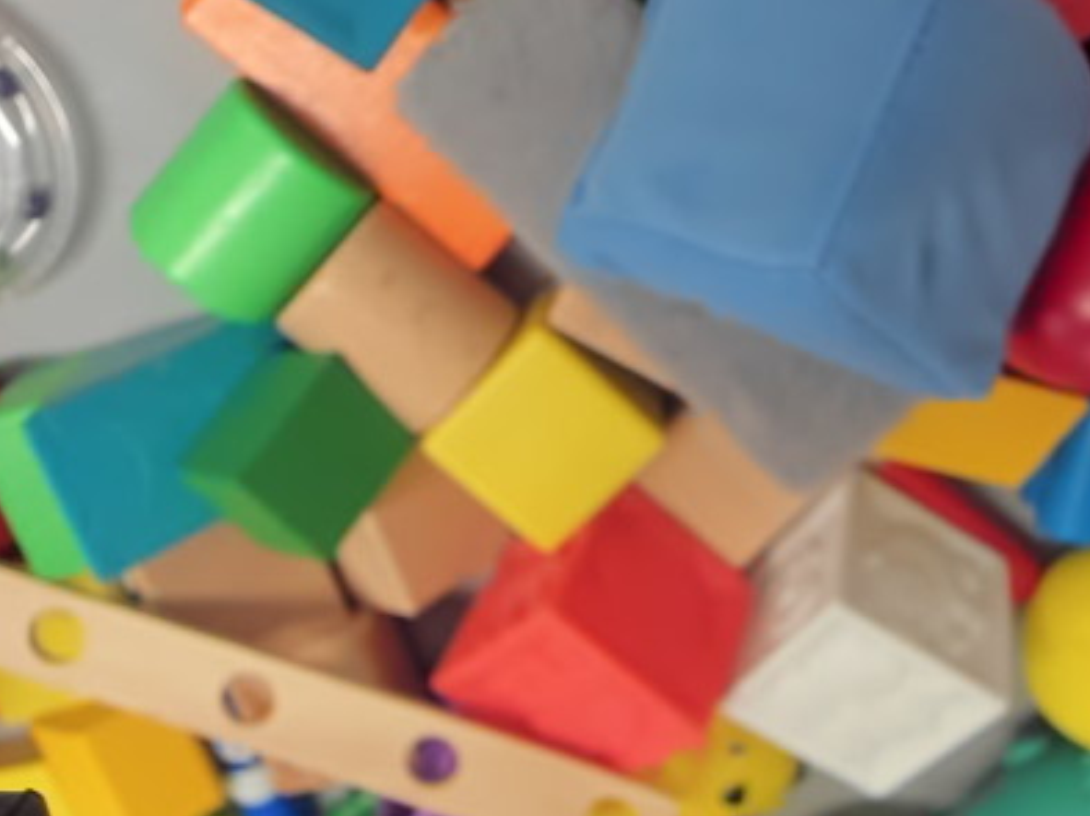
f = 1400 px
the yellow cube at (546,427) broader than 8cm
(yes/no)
no
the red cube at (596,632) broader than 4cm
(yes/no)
yes
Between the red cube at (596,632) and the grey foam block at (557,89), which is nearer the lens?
the grey foam block
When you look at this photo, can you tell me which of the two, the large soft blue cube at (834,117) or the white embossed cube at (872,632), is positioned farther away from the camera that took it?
the white embossed cube
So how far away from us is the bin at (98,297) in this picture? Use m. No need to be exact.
0.38m
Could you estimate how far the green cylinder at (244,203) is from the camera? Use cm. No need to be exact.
33cm
